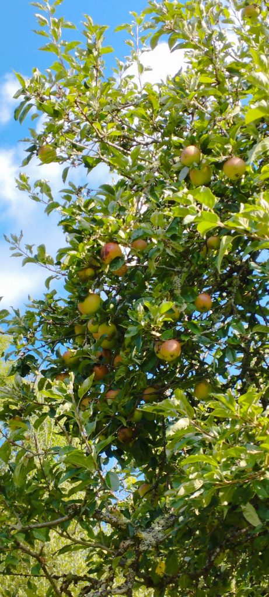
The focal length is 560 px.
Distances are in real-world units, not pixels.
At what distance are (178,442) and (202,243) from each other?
3.57 ft

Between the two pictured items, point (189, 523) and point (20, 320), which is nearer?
point (189, 523)

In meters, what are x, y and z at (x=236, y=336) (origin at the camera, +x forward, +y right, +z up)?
(2.38, 0.43, -0.16)

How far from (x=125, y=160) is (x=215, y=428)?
1.43 m

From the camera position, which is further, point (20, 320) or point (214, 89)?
point (20, 320)

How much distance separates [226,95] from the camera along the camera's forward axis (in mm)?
2871

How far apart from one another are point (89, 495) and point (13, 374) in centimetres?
105

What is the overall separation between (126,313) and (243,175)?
0.84 metres

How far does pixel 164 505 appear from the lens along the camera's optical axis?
258 centimetres

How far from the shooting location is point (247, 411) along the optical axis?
162cm

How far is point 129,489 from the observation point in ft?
13.4

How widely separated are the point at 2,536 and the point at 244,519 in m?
1.01

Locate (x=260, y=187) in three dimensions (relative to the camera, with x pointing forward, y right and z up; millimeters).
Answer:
(2482, 555, 489)

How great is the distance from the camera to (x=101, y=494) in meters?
2.35

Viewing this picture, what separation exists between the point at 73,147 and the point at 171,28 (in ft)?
2.61

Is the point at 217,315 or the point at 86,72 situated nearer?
the point at 217,315

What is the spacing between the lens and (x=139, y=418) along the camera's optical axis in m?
2.57

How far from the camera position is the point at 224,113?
2.67 meters

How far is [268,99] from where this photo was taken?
1355 mm

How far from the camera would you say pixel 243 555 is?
3.31m

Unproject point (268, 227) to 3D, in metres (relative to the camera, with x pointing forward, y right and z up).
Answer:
(1.34, 0.32, 0.17)
